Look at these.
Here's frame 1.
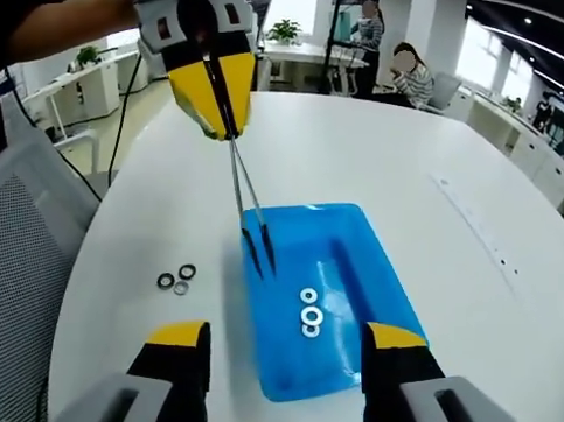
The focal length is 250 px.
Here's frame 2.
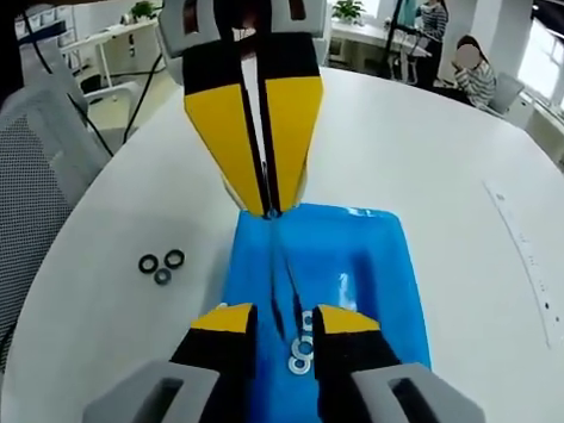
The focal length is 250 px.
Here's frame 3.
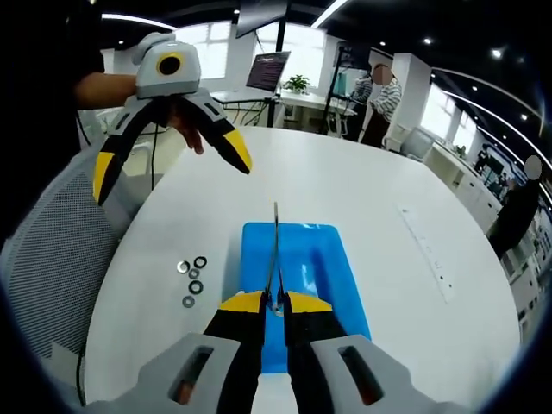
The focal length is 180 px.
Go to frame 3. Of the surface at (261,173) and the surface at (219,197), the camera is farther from the surface at (261,173).
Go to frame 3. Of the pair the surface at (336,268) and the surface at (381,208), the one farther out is the surface at (381,208).
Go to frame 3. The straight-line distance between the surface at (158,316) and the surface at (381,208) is 0.467 m.
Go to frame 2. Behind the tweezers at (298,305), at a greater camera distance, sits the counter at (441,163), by 0.162 m.
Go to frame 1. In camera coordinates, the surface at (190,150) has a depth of 0.409 m.
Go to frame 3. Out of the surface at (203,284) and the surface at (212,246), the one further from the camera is the surface at (212,246).
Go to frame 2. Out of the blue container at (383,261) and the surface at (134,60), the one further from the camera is the surface at (134,60).
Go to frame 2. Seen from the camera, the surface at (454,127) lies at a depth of 0.462 m.
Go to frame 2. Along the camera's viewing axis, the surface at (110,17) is 2.183 m out.
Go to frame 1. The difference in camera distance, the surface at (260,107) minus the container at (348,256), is 0.340 m.
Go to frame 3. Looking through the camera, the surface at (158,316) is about 0.155 m away.
